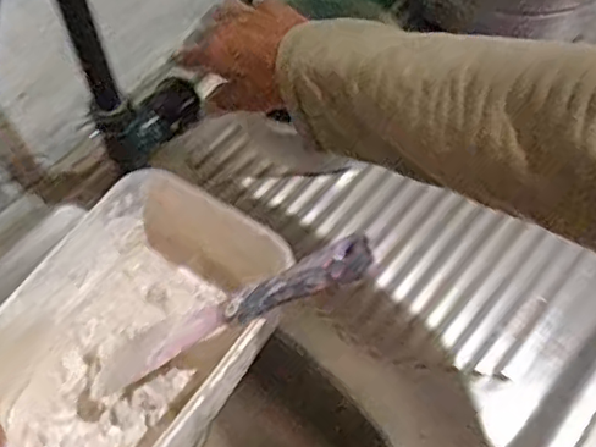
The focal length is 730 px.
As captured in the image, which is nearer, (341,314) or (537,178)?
(537,178)

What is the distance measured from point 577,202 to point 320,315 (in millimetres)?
287

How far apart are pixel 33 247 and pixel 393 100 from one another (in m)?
0.402

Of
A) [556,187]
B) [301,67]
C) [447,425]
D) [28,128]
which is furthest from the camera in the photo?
[28,128]

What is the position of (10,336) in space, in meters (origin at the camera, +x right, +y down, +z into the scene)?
(-0.180, 0.071, 0.458)

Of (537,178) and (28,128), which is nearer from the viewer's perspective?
(537,178)

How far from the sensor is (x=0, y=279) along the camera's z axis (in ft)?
2.207

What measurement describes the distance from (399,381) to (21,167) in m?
0.379

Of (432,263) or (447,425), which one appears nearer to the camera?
(447,425)

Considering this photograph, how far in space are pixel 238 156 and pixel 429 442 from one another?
32.7 cm

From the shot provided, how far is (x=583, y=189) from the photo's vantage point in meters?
0.346

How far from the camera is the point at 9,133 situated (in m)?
0.629

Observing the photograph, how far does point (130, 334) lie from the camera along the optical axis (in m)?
0.497

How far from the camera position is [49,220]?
26.76 inches

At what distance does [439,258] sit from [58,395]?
0.344 meters

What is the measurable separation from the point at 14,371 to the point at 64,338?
0.045m

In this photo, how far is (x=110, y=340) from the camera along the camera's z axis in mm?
495

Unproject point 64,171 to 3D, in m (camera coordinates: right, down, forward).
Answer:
(-0.227, -0.050, 0.707)

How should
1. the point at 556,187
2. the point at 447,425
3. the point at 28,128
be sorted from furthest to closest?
the point at 28,128 → the point at 447,425 → the point at 556,187

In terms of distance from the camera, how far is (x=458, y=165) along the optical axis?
0.403 metres

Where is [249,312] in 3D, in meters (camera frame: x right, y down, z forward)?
(-0.028, 0.052, 0.431)

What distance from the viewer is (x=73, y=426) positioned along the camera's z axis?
48.3 centimetres

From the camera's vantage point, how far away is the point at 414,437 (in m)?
0.563
